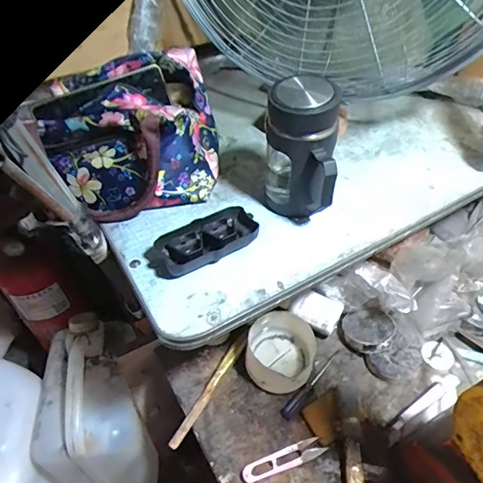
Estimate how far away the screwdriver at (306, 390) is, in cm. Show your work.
Edges: (338, 349), (283, 418)
Physical span across the view ≈ 11.7 cm
Span in pixels = √((338 - 283)² + (418 - 349)²) = 88 px
Focal length ≈ 410 px
Distance from the camera = focal length × physical span / span in pixels = 410 × 11.7 / 88 = 54.5 cm
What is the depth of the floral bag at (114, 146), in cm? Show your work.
Edges: (48, 158), (213, 115)
Physical span across the view ≈ 21.8 cm
Span in pixels = √((213 - 48)² + (158 - 115)²) = 171 px
Distance from the camera = focal length × physical span / span in pixels = 410 × 21.8 / 171 = 52.3 cm
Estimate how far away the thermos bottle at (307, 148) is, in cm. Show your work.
Edges: (305, 74), (297, 221)
Physical span across the view ≈ 16.6 cm
Span in pixels = √((305 - 297)² + (221 - 74)²) = 147 px
Distance from the camera = focal length × physical span / span in pixels = 410 × 16.6 / 147 = 46.3 cm
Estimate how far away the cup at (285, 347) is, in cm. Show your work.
Edges: (280, 310), (280, 394)
Physical span across the view ≈ 11.2 cm
Span in pixels = 394 - 310 = 84 px
Distance from the camera = focal length × physical span / span in pixels = 410 × 11.2 / 84 = 54.7 cm
